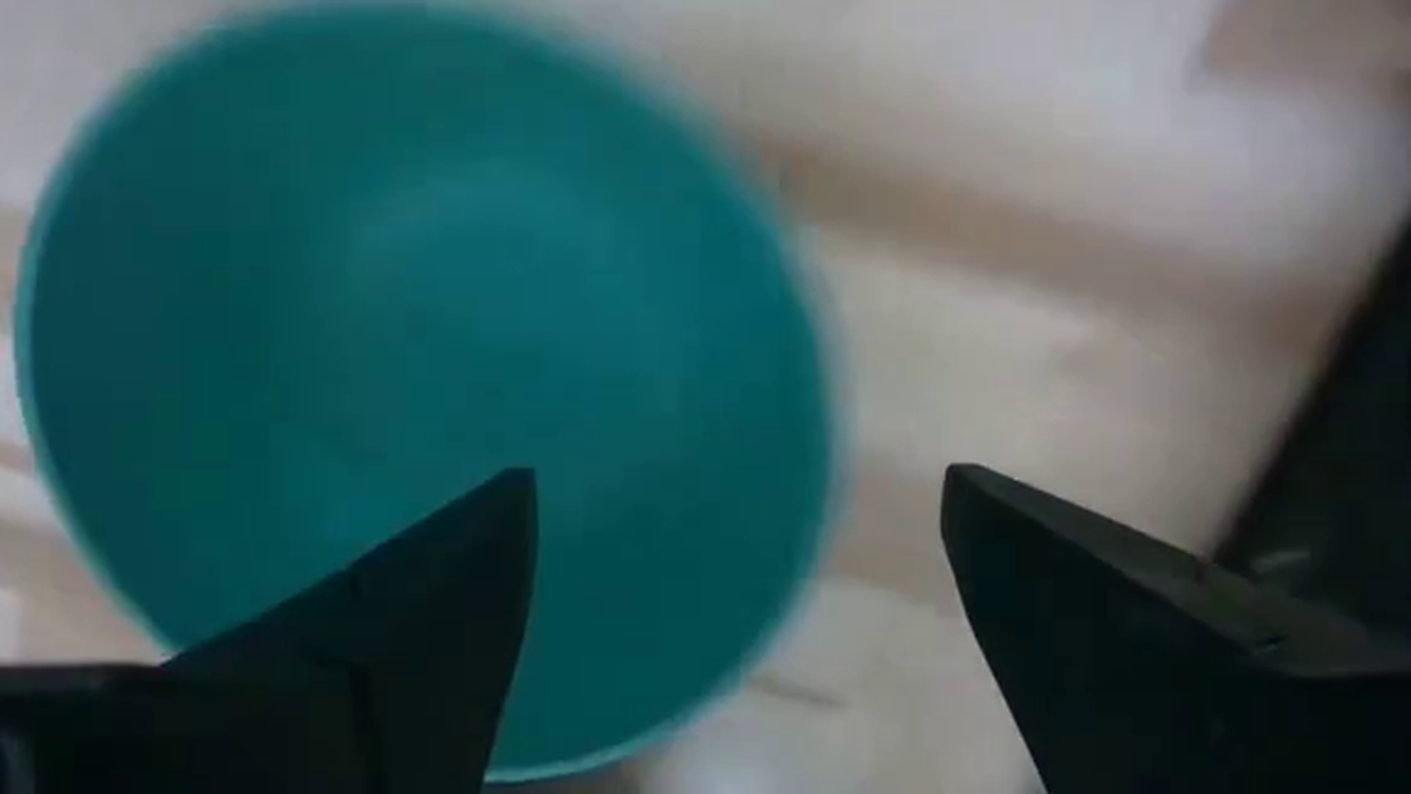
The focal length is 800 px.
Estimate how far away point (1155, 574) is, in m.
0.072
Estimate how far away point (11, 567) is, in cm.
25.1
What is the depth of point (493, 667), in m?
0.087
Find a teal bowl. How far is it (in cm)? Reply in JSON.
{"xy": [407, 265], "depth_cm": 20.1}
